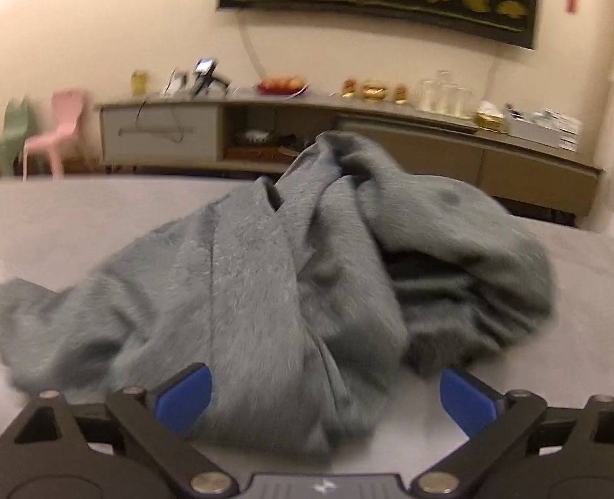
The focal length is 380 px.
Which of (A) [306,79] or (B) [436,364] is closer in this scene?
(B) [436,364]

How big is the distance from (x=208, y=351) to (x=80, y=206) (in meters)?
0.424

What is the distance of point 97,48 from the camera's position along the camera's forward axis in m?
1.727

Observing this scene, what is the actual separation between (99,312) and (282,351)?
12.2 centimetres

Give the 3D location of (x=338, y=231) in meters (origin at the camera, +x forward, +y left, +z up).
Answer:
(0.244, -0.020, 0.012)

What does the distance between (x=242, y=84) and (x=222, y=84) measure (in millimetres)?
190

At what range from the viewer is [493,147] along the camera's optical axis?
1.424 meters

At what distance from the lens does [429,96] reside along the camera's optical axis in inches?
62.47

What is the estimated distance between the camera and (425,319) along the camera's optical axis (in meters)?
0.229

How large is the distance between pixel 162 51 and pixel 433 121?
1.407 meters

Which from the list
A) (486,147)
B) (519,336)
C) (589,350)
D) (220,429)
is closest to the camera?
(220,429)

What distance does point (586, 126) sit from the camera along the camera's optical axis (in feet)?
5.272

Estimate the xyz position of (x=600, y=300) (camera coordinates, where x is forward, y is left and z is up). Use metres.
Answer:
(0.352, -0.347, -0.052)

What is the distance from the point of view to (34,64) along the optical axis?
176.8 cm

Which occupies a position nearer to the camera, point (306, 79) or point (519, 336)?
point (519, 336)

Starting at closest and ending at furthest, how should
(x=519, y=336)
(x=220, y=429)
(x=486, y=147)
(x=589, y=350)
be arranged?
(x=220, y=429)
(x=519, y=336)
(x=589, y=350)
(x=486, y=147)

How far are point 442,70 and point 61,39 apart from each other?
2150 millimetres

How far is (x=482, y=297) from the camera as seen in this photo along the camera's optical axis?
22.9 cm

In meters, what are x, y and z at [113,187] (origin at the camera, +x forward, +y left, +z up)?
(0.540, 0.303, 0.102)

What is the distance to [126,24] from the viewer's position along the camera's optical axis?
1.656 metres

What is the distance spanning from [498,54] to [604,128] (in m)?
0.650

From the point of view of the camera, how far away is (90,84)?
1.836 metres

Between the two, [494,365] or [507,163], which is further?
[507,163]
